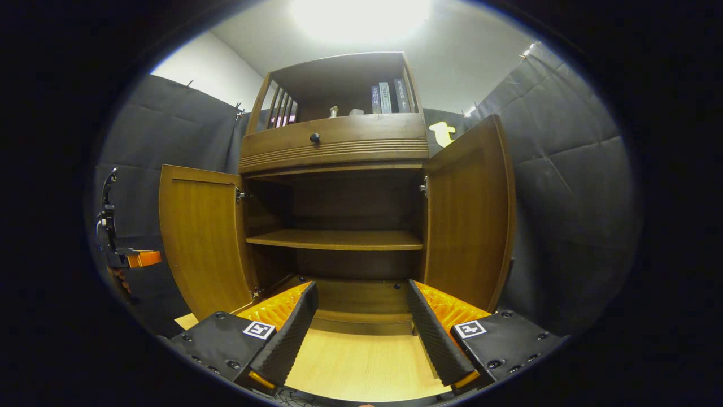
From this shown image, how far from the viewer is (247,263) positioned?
46.0 cm

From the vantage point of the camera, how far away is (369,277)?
768mm

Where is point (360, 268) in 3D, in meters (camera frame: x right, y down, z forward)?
(-0.011, 0.309, 0.771)

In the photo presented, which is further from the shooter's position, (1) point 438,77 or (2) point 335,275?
(1) point 438,77

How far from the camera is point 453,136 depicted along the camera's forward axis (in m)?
1.234

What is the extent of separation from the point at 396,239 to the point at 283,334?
1.433 feet

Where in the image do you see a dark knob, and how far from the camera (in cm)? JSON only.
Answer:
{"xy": [314, 137], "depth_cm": 40.8}

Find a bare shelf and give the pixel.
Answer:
(339, 239)

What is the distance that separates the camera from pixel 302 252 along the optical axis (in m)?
0.779

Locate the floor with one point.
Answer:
(361, 362)

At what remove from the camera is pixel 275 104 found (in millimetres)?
591

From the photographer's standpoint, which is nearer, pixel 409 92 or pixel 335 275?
pixel 409 92

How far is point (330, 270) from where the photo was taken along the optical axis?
78.2 cm

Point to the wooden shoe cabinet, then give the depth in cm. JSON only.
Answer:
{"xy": [339, 144], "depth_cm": 41.2}

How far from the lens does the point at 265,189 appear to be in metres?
0.581

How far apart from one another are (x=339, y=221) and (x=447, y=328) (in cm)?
68.9

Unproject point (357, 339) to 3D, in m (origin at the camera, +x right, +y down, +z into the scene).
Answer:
(-0.017, 0.477, 0.437)

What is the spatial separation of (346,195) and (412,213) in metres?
0.277

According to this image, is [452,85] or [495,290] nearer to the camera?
[495,290]

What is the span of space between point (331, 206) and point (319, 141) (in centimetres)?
37.3

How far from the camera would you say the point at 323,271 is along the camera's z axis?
0.784m
